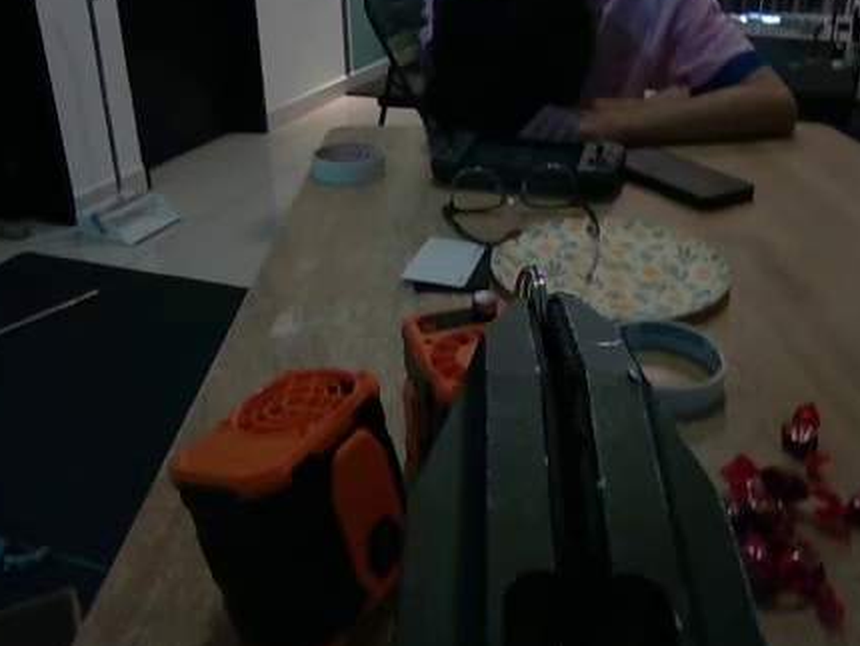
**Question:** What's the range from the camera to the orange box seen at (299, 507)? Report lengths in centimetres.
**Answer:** 31.0cm from the camera.

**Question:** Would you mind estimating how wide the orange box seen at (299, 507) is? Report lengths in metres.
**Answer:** Around 0.084m across.

